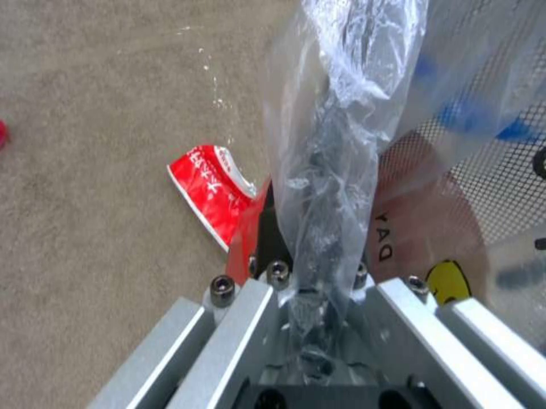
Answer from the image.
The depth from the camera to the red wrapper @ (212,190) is 48.8 cm.
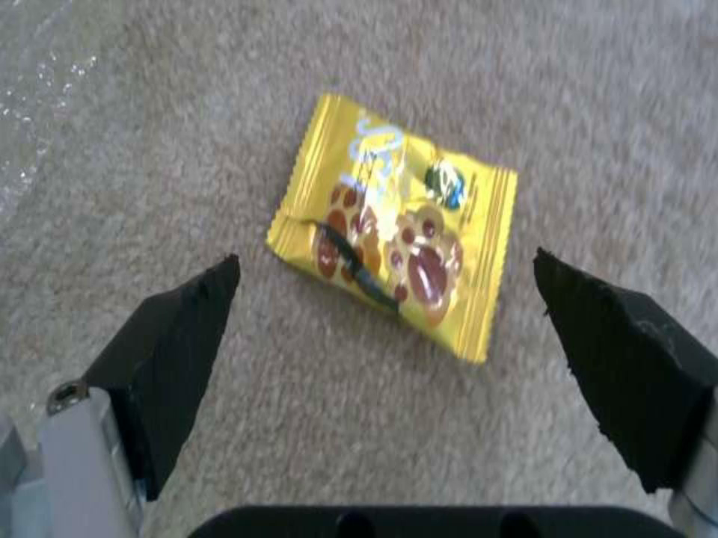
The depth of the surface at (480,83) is 17.3 cm.
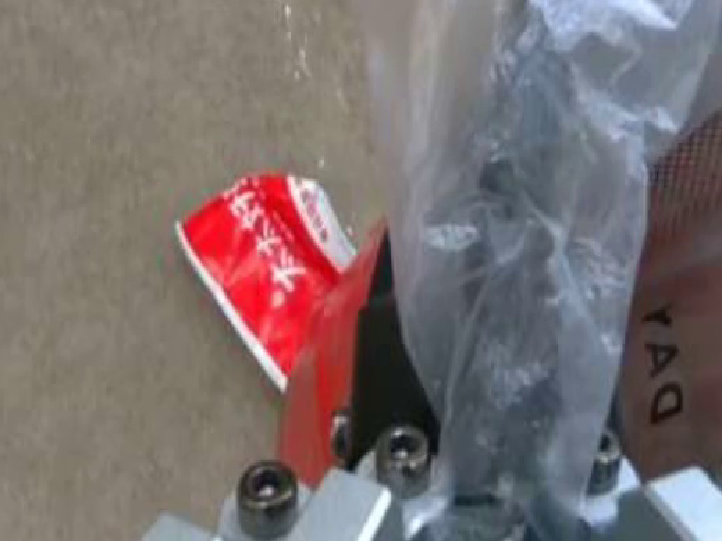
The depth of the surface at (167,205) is 52.7 cm.
